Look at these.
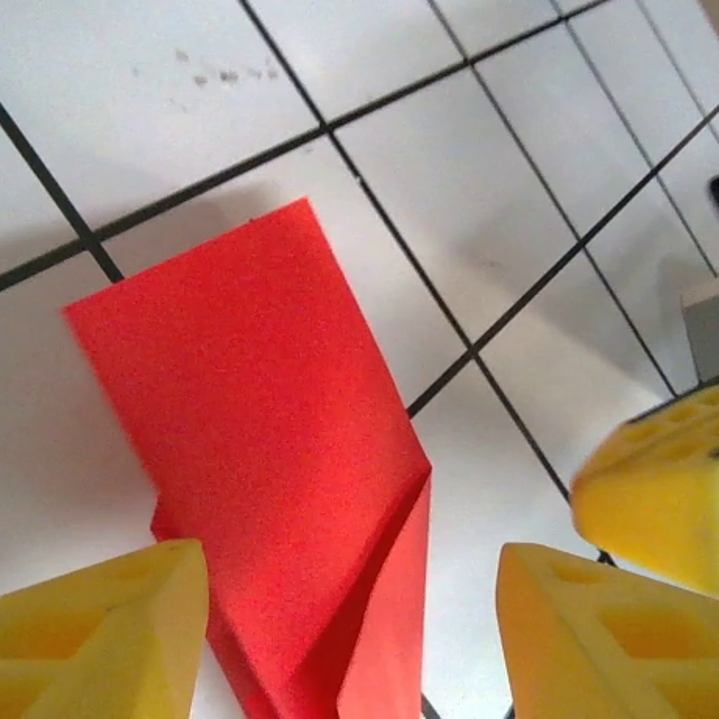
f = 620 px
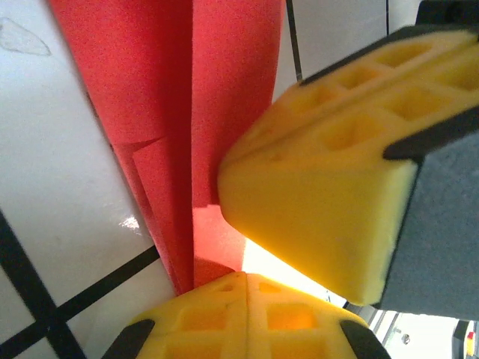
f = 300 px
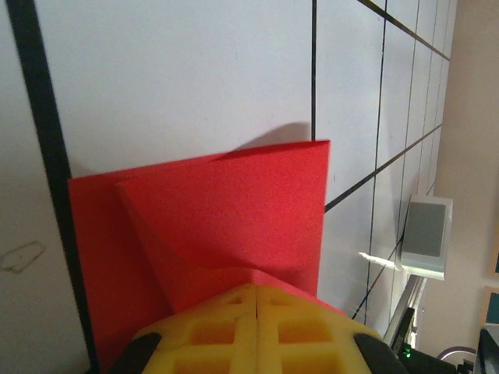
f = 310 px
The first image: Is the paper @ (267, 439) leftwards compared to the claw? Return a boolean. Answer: True
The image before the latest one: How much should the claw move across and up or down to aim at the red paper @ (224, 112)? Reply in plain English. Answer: Needs 0.5 centimeters left and 5.5 centimeters up to point at the red paper @ (224, 112).
